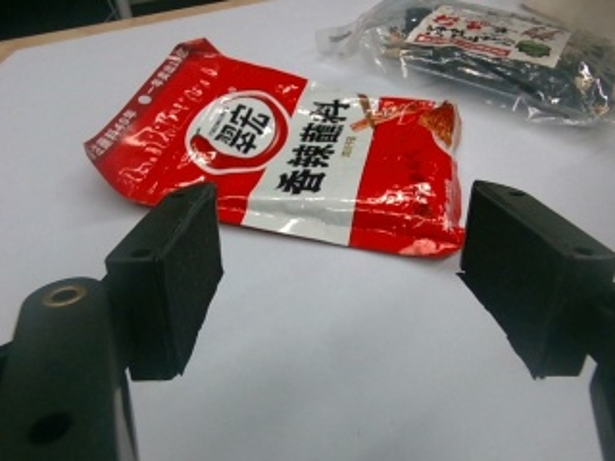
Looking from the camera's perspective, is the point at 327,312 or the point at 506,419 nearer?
the point at 506,419

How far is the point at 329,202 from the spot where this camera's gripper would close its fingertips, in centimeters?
11.8

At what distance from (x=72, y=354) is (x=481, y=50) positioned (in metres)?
0.358

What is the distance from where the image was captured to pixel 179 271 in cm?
8.5

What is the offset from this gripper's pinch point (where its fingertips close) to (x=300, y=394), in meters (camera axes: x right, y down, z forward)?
(-0.010, 0.071, 0.060)

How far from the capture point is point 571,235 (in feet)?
0.257

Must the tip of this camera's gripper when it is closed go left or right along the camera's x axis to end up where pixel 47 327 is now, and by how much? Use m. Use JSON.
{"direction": "left", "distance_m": 0.049}

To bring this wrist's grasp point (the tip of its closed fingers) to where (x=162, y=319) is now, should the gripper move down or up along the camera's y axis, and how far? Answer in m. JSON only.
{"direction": "down", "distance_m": 0.022}

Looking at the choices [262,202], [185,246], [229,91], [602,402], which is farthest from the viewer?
[229,91]

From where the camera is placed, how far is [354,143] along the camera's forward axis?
26.7 cm

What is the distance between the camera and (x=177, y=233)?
86mm

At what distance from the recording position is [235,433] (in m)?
0.158

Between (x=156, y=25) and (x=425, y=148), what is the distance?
12.25 inches

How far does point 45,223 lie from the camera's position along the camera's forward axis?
230 mm

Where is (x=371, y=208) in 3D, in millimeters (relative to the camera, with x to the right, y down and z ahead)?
(34, -12, 221)

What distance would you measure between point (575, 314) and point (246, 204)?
17.9 cm

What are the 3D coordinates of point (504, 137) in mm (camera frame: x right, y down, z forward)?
(140, -66, 293)

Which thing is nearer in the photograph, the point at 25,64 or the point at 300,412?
the point at 300,412

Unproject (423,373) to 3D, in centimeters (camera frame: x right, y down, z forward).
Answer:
(4.9, 6.1, 17.5)

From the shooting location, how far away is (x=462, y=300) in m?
0.200

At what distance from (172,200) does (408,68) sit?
292 mm

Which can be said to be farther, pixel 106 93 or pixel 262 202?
pixel 106 93

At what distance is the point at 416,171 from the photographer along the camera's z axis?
0.774 feet

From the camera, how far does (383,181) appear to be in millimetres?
232

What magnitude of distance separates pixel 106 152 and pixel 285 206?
10.9 cm

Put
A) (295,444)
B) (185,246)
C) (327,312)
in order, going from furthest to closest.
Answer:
(327,312)
(295,444)
(185,246)

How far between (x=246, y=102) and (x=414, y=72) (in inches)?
5.57
